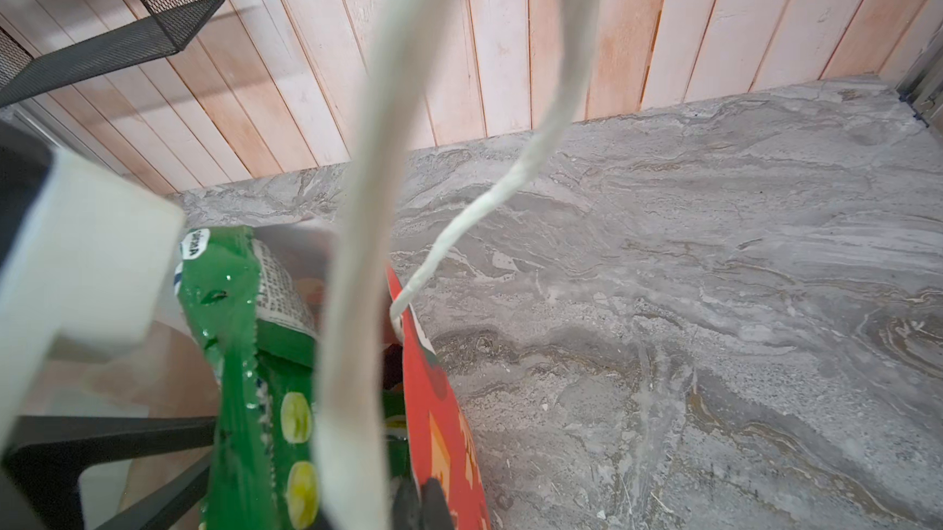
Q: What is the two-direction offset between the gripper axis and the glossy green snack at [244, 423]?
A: 4.8 centimetres left; 0.9 centimetres up
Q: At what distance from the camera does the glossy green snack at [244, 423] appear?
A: 10.5 centimetres
